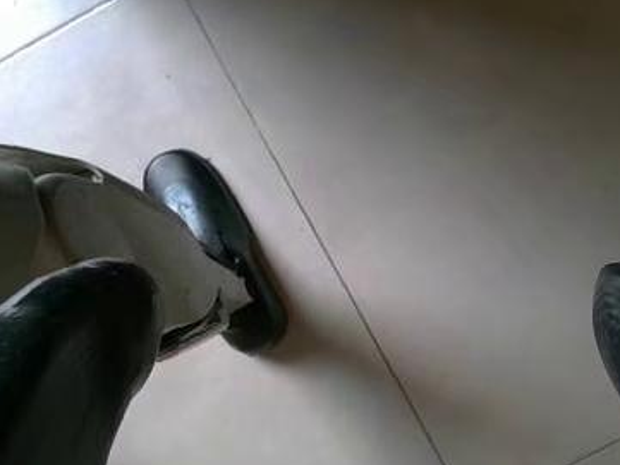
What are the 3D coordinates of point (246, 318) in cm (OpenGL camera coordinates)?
(-5.8, -8.0, -64.6)

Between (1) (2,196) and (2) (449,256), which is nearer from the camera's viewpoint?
(1) (2,196)

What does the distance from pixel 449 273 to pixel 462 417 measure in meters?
0.138

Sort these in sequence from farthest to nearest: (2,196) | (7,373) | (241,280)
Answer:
(241,280), (2,196), (7,373)

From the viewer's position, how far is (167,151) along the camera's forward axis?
24.61 inches

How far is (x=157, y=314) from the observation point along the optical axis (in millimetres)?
109

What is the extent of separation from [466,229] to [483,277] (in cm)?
4.7

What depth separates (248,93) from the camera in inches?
24.69

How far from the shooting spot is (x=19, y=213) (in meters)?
0.217

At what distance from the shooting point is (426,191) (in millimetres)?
625

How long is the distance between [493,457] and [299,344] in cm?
21.3

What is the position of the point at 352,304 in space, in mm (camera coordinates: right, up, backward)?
(40, -67, -637)

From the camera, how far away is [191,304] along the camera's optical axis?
1.238ft

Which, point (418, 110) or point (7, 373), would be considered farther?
point (418, 110)

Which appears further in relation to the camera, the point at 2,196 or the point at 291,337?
the point at 291,337

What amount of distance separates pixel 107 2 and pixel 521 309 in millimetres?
471

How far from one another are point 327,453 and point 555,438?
0.216 m

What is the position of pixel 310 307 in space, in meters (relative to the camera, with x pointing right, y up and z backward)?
(0.001, -0.070, -0.640)

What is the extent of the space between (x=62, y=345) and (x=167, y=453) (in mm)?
632

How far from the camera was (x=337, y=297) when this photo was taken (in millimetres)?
637

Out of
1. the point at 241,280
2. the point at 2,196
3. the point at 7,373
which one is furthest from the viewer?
the point at 241,280

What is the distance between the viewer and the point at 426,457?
0.646 meters

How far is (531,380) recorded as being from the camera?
634mm
